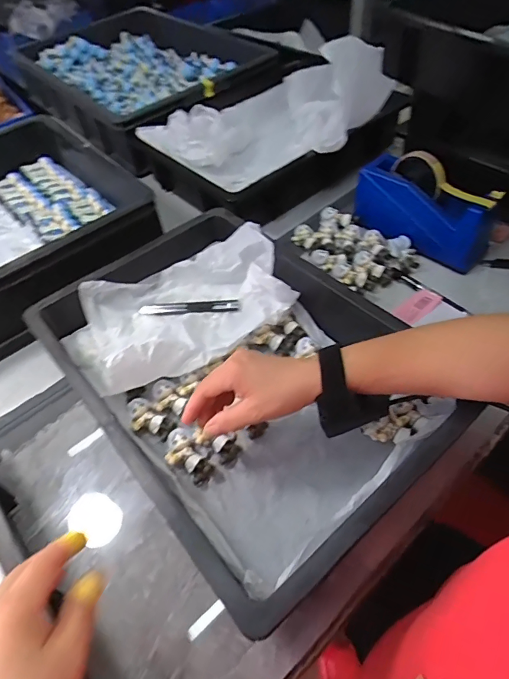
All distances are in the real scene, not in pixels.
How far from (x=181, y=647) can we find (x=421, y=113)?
2.059 ft

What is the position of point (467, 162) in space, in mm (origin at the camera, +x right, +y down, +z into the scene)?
(260, -216, 535)

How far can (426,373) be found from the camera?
0.364 metres

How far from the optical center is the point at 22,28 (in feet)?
4.868

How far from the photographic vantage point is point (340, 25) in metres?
0.761

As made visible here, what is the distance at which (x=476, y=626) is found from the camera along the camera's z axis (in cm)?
25.7

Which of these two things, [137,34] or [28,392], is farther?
[137,34]

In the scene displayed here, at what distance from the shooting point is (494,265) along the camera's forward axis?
55.8 cm

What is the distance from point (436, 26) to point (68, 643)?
0.587 m

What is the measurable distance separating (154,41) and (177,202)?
20.39 inches

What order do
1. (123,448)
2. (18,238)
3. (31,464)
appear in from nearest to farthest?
(123,448) < (31,464) < (18,238)

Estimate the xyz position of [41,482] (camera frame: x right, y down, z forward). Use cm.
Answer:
(-23.5, 15.7, 48.2)

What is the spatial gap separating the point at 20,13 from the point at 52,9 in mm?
106

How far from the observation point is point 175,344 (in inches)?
20.00

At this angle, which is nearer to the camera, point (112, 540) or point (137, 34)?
point (112, 540)

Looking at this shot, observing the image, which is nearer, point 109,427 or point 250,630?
point 250,630

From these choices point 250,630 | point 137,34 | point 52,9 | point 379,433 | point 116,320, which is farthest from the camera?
point 52,9

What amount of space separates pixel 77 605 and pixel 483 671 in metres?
0.233

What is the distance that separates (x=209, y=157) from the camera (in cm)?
72.6

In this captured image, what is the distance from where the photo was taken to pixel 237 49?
0.817 metres

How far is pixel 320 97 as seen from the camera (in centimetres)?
66.6

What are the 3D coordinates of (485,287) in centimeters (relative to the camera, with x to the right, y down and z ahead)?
(30.1, -6.7, 57.1)

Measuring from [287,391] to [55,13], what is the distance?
5.638ft
